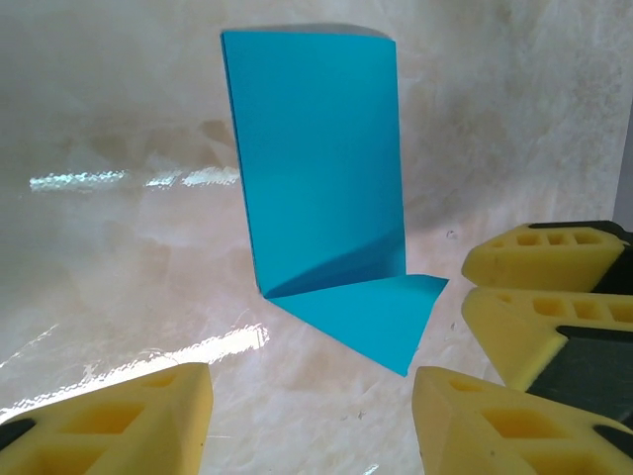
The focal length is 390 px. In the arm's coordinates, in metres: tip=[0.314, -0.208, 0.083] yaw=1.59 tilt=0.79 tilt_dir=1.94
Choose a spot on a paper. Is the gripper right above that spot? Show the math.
Paper: at (313, 93)
Spot straight below the gripper: (185, 306)
Error right in the image: about 0.061 m
Error up in the image: about 0.080 m
Image right, in the arm's axes = (cos(yaw), sin(yaw)) = (cos(1.59), sin(1.59)) = (-0.019, 1.000)
Image up, in the arm's axes = (-sin(yaw), cos(yaw)) = (-1.000, -0.019)
Move = error right * image right + error up * image up = 0.061 * (-0.019, 1.000) + 0.080 * (-1.000, -0.019) = (-0.081, 0.059) m
Goal = tip + move = (0.314, -0.208) + (-0.081, 0.059) = (0.233, -0.149) m
Distance to move = sqrt((-0.081)^2 + 0.059^2) = 0.100 m
Lined up (within 0.02 m)? 0.100 >= 0.02, so no
